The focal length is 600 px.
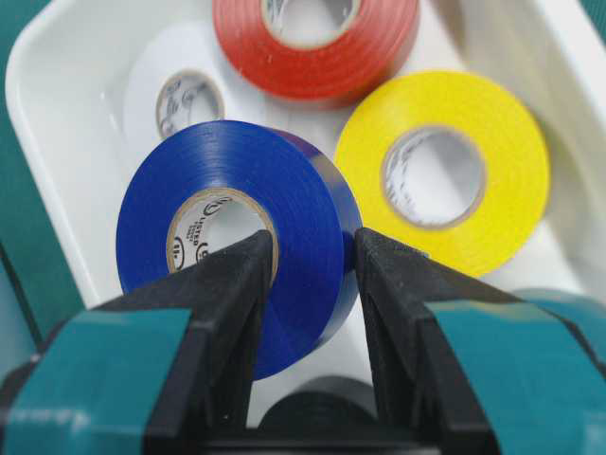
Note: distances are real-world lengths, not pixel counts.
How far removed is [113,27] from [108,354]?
8.58 inches

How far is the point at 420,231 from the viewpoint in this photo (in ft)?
0.674

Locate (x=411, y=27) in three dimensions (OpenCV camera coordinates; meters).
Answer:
(0.039, -0.065, 0.201)

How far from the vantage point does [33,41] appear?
257 millimetres

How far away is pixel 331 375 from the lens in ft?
0.820

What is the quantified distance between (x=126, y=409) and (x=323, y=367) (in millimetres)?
182

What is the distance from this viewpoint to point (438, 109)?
0.656 feet

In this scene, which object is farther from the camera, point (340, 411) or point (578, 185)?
point (340, 411)

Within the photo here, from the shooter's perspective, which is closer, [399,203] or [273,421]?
[399,203]

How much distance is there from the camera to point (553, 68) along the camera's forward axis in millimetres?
177

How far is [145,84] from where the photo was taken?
25.7 centimetres

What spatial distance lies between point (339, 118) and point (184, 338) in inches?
6.39

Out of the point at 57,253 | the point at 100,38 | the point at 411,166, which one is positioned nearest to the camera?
the point at 411,166

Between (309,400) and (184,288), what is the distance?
0.458 feet

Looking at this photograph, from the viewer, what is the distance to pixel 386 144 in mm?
208

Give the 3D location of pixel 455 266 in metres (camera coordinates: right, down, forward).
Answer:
(0.054, 0.015, 0.201)

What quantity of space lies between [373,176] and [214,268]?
0.101 m

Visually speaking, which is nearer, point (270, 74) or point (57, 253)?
point (270, 74)

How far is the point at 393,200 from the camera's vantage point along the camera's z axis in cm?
21.0

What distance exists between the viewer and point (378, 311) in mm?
129

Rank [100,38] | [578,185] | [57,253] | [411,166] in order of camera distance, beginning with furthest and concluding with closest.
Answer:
[57,253]
[100,38]
[411,166]
[578,185]

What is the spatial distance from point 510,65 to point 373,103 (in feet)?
0.160

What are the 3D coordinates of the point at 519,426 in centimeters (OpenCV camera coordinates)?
(2.8, 2.6, 7.6)
